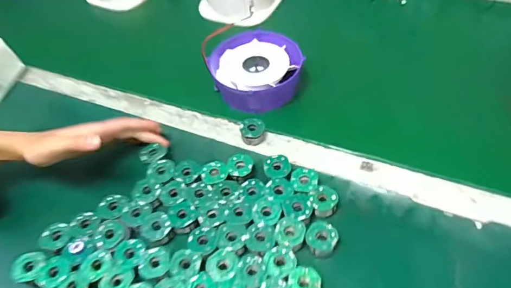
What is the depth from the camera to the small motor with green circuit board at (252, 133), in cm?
51.8
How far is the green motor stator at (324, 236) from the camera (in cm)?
41.4
